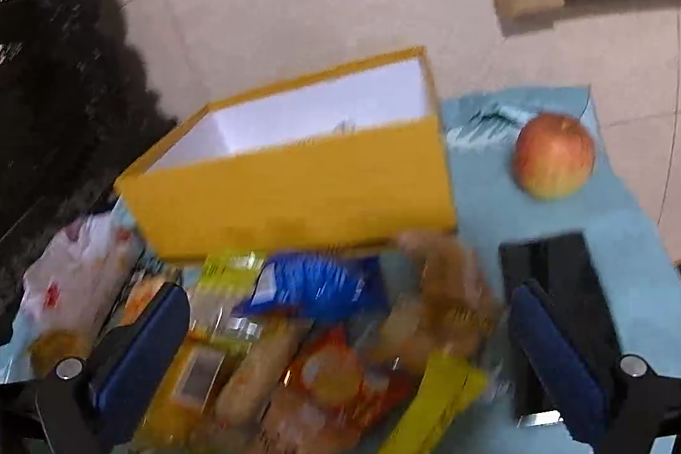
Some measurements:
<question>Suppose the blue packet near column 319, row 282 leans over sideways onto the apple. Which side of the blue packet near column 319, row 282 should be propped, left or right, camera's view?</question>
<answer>Right</answer>
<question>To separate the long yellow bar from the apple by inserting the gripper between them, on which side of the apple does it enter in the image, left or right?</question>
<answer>Left</answer>
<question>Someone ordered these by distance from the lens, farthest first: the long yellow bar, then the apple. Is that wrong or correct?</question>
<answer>Wrong</answer>
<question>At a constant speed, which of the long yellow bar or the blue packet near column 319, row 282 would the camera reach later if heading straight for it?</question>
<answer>The blue packet</answer>
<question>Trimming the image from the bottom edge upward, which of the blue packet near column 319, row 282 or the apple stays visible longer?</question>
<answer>The apple</answer>
